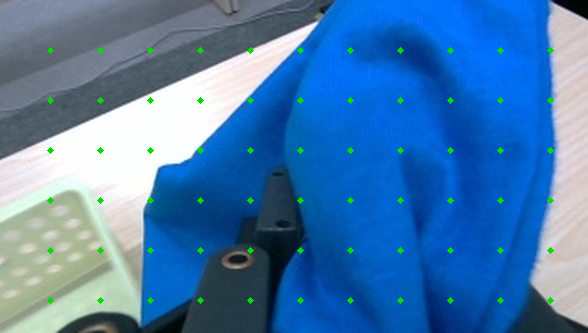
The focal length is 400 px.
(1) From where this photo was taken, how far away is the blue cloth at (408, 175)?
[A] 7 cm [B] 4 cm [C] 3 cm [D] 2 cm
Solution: A
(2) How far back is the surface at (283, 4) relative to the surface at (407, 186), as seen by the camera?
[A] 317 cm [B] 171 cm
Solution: B
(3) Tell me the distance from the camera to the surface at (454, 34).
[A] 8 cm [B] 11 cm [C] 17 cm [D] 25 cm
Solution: A
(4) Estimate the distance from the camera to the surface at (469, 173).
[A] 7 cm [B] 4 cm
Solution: A
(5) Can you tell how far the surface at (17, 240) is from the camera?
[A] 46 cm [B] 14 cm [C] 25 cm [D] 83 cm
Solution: C
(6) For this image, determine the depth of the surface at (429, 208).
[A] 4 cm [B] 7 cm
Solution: B
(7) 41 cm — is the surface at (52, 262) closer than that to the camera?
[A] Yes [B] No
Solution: A
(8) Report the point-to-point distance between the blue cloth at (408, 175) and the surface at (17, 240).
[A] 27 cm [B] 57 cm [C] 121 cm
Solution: A
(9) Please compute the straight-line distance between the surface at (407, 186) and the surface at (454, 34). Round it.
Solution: 3 cm
